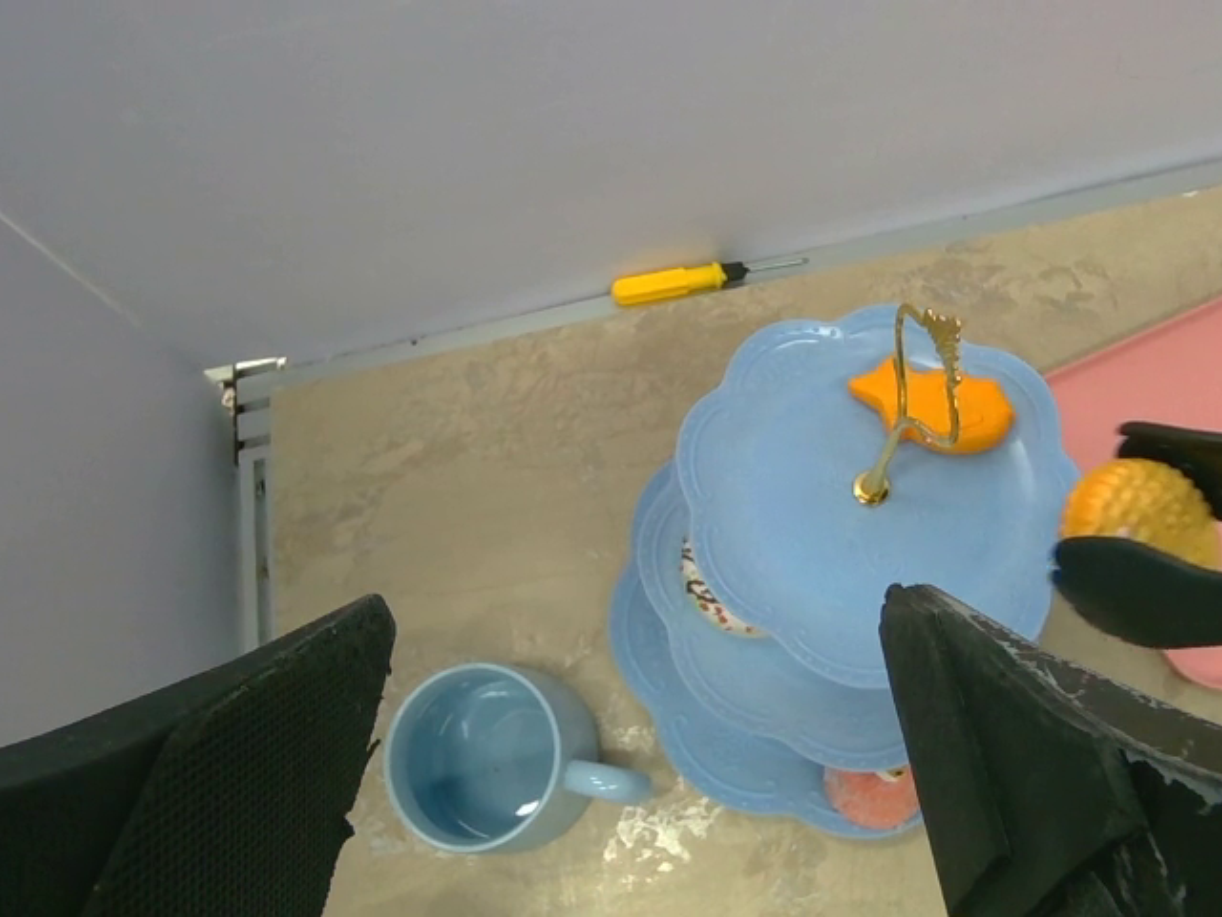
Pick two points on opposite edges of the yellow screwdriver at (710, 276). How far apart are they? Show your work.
Actual span ≈ 14.8 cm
Edge pixels: (611, 295), (806, 259)
Apparent span = √((806 − 611)² + (295 − 259)²) = 198 px
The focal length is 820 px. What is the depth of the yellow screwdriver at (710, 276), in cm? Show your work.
Distance = focal length × actual span / apparent span = 820 × 14.8 / 198 = 61.3 cm
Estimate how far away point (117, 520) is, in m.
0.49
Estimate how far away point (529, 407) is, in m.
0.57
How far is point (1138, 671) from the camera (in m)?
0.48
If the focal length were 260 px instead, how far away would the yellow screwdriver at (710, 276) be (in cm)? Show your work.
Distance = focal length × actual span / apparent span = 260 × 14.8 / 198 = 19.4 cm
